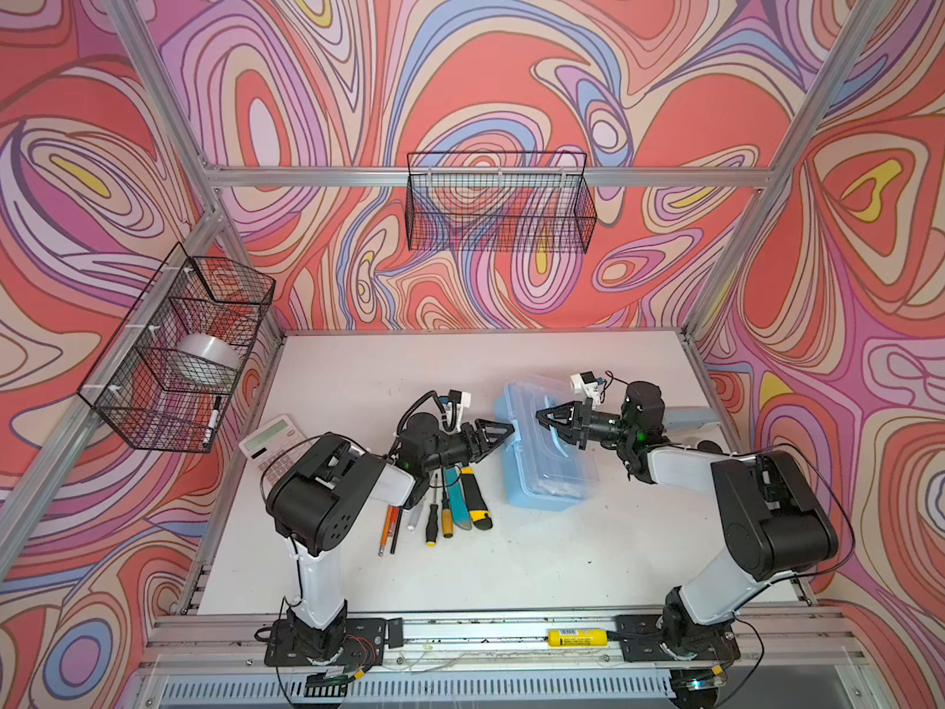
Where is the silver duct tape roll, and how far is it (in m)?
(213, 361), 0.714 m
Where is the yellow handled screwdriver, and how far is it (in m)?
(447, 518), 0.874 m
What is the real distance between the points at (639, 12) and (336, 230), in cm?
73.6
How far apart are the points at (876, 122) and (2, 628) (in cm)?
144.2
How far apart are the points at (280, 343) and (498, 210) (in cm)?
71.7
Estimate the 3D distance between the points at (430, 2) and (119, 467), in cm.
93.0
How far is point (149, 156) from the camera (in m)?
0.78
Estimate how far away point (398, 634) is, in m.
0.75
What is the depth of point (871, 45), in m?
0.73
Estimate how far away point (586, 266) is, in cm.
113.4
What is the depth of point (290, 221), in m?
1.02
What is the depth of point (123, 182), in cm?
71.7
